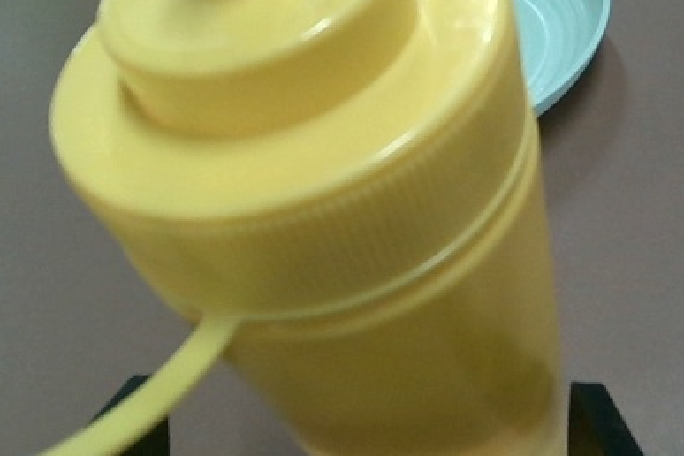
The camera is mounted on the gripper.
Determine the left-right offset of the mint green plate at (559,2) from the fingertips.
Right 8.3 cm.
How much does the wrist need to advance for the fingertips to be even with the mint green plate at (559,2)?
Around 19.5 cm.
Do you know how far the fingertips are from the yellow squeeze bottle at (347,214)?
Around 10.6 cm.
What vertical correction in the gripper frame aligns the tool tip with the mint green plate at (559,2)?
Up 11.1 cm.
